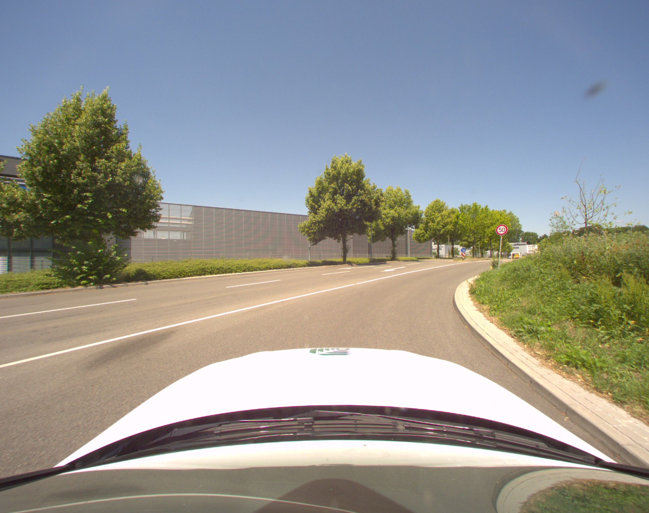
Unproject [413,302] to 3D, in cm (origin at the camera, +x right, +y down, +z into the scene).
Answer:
(266, 135, 744)

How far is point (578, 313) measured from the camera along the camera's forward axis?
4.37 m

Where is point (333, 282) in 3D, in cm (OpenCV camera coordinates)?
(44, 121, 1156)

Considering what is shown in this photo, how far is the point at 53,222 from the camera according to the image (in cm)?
969

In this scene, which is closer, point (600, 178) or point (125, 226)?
point (600, 178)

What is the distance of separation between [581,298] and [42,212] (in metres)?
16.5

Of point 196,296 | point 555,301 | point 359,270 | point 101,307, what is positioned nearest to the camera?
point 555,301

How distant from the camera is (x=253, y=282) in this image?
38.4ft

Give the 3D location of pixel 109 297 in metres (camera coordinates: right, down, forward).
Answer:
(-7.27, 1.35, 8.49)

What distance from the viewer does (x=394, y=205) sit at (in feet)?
96.6

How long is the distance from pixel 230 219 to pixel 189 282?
2346 centimetres

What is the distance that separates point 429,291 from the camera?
914cm

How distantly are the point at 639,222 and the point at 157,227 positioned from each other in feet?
69.0

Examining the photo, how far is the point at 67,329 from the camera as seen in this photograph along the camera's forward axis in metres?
5.10

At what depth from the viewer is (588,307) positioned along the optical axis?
4315mm

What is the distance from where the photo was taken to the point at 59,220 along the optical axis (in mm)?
9455

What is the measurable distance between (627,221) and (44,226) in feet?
74.3

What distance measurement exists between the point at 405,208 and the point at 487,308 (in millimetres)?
26474

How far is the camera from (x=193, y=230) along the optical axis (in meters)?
31.3

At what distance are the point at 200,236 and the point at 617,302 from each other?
34.5 metres

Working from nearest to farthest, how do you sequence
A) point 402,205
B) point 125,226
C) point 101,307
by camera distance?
point 101,307 < point 125,226 < point 402,205

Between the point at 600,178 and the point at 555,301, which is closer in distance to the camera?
the point at 555,301

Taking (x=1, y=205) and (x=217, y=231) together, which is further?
(x=217, y=231)
